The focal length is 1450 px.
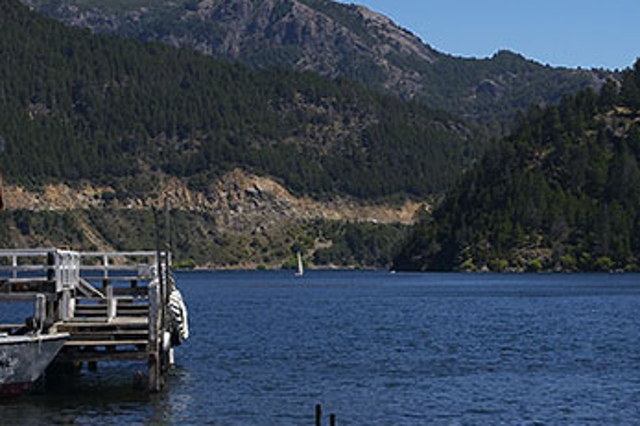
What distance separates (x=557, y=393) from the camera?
47084 millimetres

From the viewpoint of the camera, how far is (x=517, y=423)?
128 feet

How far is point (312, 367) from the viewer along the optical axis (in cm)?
5687

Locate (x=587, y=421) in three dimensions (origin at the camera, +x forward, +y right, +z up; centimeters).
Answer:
(3956, 733, -571)

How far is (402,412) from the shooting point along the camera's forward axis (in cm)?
4171

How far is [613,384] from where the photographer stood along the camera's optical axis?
164 ft

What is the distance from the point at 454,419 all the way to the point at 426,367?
17259 millimetres

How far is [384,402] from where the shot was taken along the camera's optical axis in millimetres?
44222

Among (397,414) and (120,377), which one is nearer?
(397,414)

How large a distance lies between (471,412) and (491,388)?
726 cm

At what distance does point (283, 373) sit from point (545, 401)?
12690mm

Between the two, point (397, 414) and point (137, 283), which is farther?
point (137, 283)

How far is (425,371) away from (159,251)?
13.4 m

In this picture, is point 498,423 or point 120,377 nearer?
point 498,423

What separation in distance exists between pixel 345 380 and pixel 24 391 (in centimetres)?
1308

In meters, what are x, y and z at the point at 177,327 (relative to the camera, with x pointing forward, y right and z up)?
(53.09, -5.16, -4.17)

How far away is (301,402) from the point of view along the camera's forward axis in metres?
43.7

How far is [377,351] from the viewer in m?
66.7

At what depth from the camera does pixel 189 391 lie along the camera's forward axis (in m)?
46.4

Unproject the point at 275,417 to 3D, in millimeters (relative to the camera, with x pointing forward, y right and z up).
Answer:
(39829, -1204, -5604)

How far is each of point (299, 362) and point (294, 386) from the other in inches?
416
